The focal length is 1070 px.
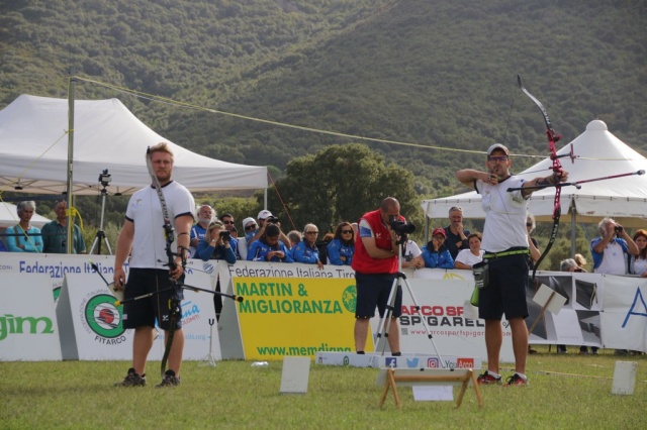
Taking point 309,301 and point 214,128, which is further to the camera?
point 214,128

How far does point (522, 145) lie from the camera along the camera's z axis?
211 ft

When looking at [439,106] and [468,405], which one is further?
[439,106]

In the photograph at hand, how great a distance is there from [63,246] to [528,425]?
1073cm

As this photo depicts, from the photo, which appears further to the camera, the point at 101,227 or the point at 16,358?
the point at 101,227

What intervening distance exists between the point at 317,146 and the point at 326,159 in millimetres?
19411

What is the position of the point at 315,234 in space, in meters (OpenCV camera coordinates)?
(-0.12, 0.30, 16.22)

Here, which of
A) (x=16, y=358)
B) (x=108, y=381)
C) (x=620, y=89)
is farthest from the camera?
(x=620, y=89)

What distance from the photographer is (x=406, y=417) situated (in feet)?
25.3

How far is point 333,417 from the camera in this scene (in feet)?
25.0

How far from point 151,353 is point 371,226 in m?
3.20

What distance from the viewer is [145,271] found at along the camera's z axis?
948 centimetres

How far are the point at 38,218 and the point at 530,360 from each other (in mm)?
19760

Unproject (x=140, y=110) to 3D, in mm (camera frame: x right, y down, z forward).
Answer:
(-13114, -7478, 76188)

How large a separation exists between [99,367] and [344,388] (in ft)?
10.6

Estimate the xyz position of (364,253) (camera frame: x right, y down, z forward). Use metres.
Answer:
(0.48, 0.46, 12.62)

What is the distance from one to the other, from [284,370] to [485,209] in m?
2.89

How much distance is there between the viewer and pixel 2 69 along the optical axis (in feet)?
258

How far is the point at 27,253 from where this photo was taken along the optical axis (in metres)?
14.6

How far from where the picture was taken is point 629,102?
71.6 metres

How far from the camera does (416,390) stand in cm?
834

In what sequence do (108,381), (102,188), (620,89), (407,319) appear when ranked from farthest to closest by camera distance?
(620,89) > (102,188) > (407,319) > (108,381)

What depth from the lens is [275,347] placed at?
554 inches
